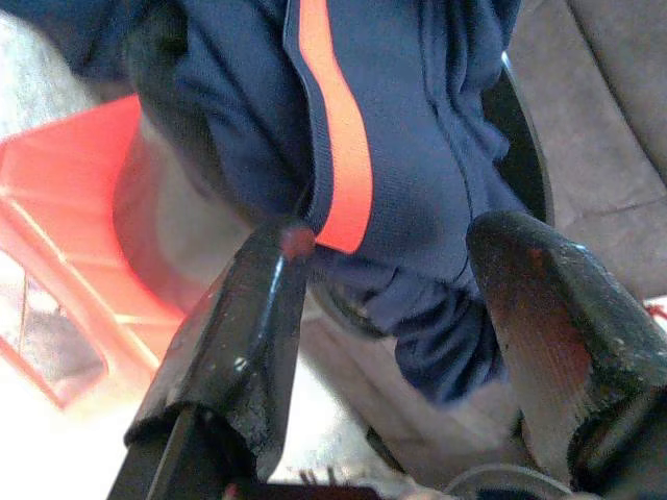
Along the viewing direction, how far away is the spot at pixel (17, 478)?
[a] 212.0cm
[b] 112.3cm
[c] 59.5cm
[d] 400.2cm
c
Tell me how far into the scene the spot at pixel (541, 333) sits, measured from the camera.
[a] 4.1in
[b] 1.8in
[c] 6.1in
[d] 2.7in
d
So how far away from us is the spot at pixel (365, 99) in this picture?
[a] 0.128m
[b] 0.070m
a
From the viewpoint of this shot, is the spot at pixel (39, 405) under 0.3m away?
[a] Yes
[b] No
b
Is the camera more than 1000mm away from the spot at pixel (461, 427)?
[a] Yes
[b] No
b
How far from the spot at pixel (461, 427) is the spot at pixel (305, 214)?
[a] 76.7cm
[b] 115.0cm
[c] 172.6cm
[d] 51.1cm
a
